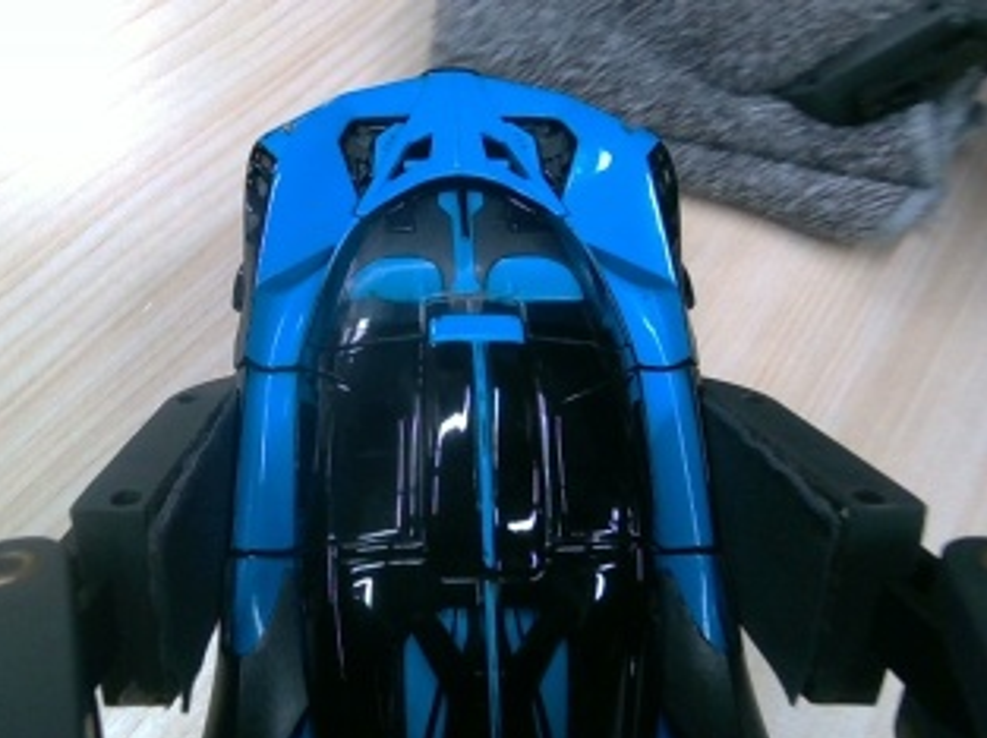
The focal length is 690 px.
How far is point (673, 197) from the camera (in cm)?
9.5
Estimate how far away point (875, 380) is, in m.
0.170
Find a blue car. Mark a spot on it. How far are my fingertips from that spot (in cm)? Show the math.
Where the fingertips would meet: at (456, 424), depth ≈ 11.4 cm
Blue car: at (477, 610), depth ≈ 6.7 cm
Forward = object depth - fingertip depth = 6.7 - 11.4 = -4.7 cm
Right of the fingertips ≈ -0.2 cm
Down from the fingertips ≈ 1.5 cm
Distance = √(forward² + right² + down²) = √((-4.7)² + (-0.2)² + 1.5²) = 4.9 cm
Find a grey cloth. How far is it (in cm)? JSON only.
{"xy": [682, 64], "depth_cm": 19.1}
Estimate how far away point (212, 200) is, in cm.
18.3
